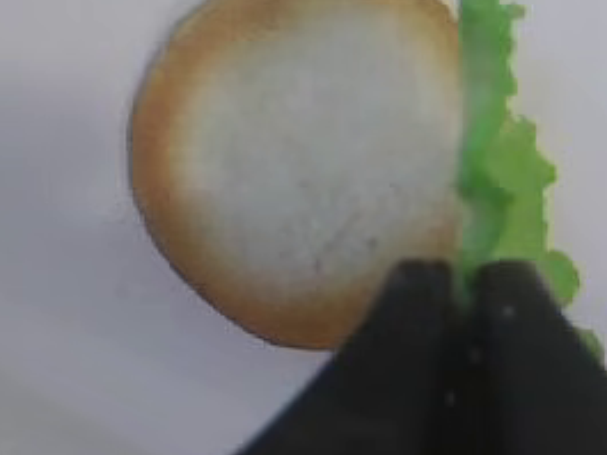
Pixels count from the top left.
In camera coordinates, the point at 445,106 has a depth of 263 millimetres.
From where the picture was taken, the point at 285,252 is about 280 millimetres away.
Measured point to point, the point at 445,106 and the point at 246,385 are 94 millimetres apart.
